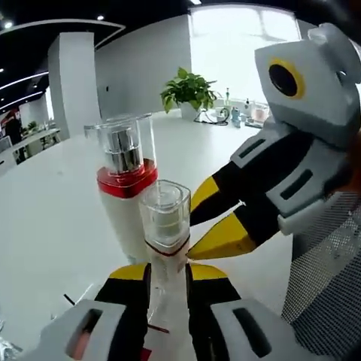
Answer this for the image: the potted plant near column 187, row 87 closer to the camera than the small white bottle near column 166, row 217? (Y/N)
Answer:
N.
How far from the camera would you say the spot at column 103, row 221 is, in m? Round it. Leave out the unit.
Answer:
0.24
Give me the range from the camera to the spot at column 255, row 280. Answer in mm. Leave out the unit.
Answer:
148
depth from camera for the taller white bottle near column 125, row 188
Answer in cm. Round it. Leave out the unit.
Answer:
10
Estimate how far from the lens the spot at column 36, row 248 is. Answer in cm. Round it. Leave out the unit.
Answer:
16
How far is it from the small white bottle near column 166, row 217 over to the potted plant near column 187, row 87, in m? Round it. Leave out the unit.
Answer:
1.03
